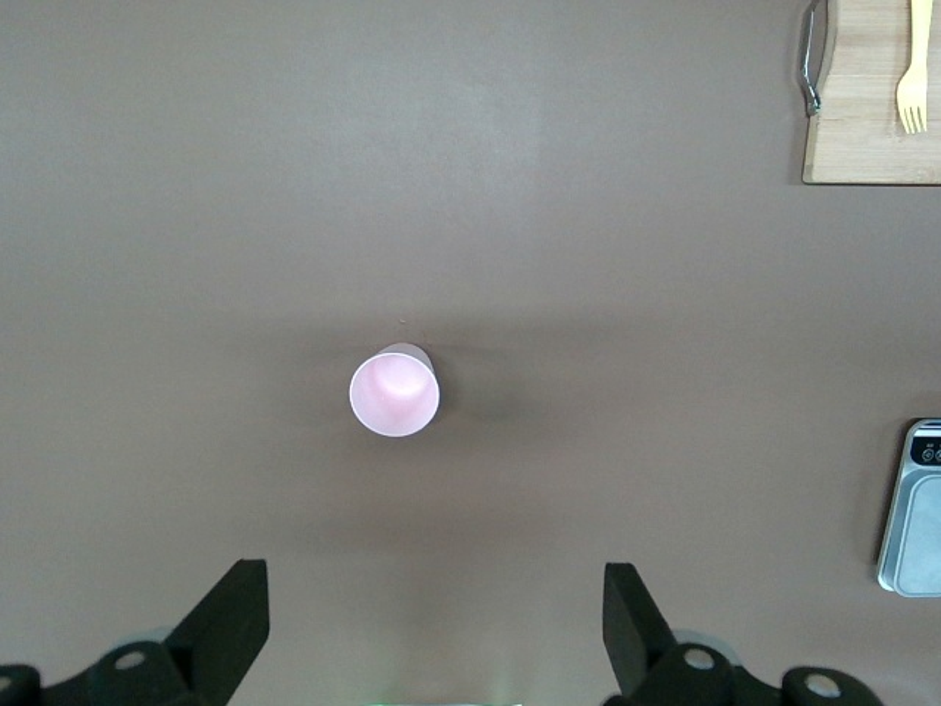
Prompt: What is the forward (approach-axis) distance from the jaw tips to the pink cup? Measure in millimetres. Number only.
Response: 396

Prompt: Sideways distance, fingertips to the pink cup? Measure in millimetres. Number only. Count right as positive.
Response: -70

